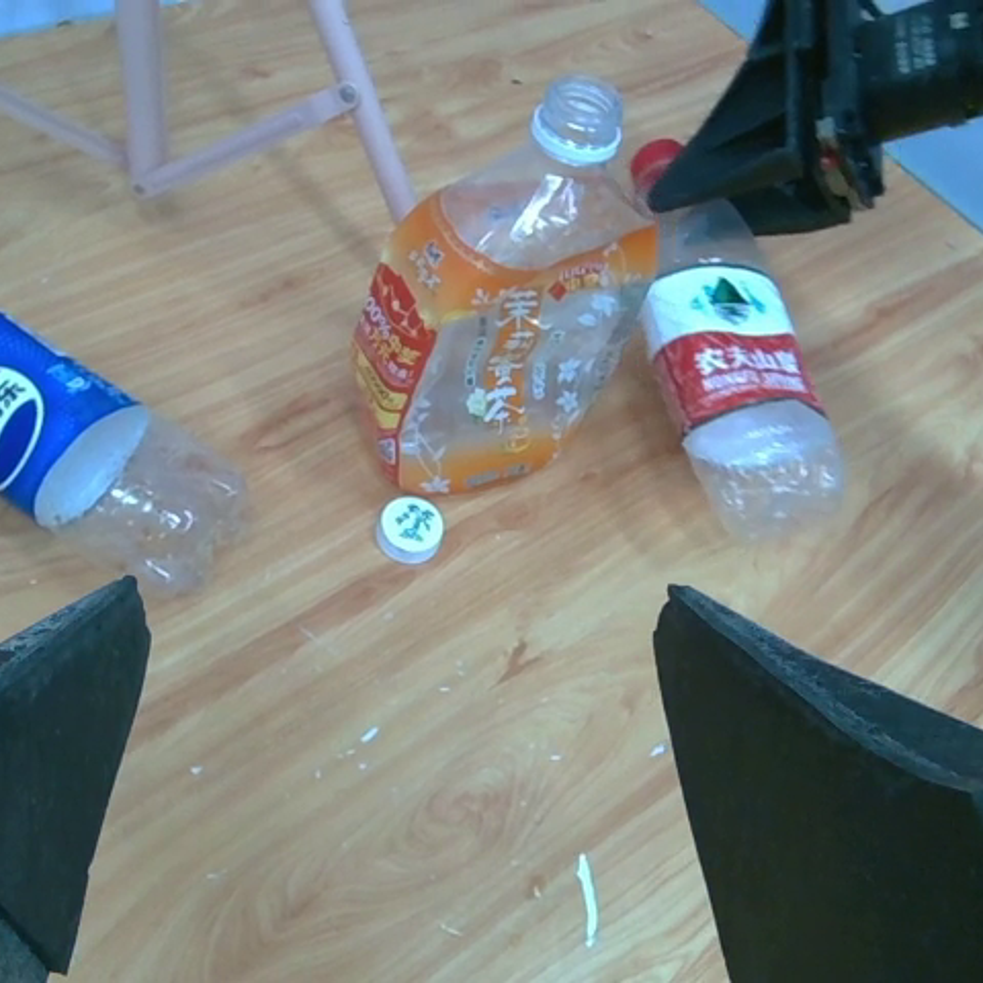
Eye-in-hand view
[request] If the bottle @ (11, 410) were pulled directly toward the white cap @ (408, 531), would it move to the right or left in the image?
[reply] right
[request] If you sort the white cap @ (408, 531) and the bottle @ (11, 410) by negative x ascending, which is at index 0, the white cap @ (408, 531) or the bottle @ (11, 410)?
[reply] the white cap
